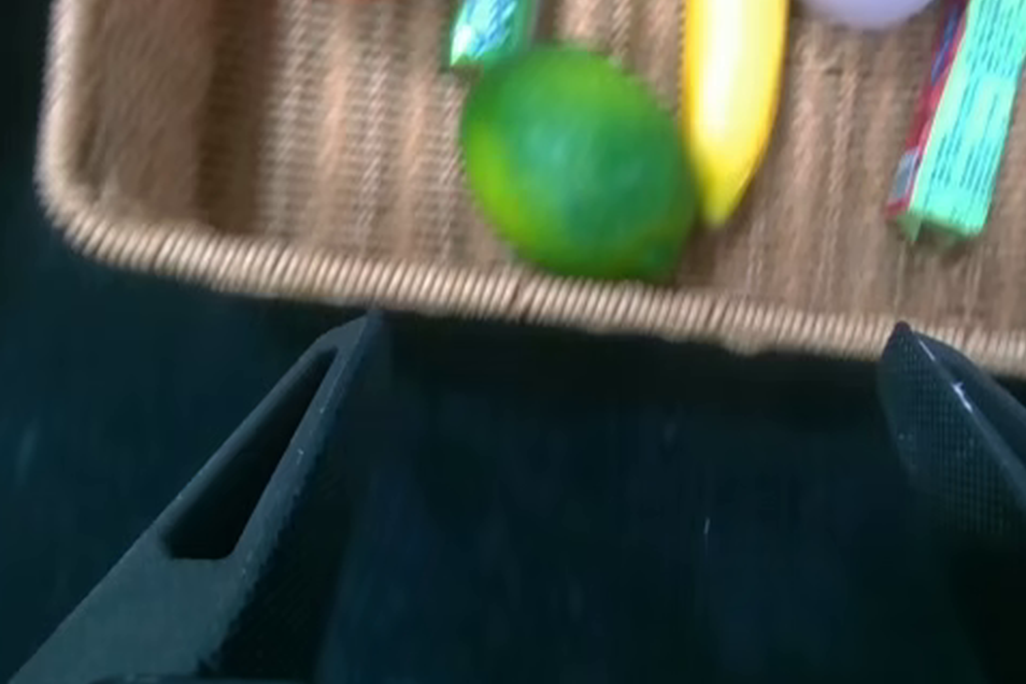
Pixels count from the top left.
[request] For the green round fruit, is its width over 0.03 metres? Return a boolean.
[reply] true
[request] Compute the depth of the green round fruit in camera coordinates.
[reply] 0.192 metres
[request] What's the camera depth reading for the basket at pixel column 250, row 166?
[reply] 0.252 metres
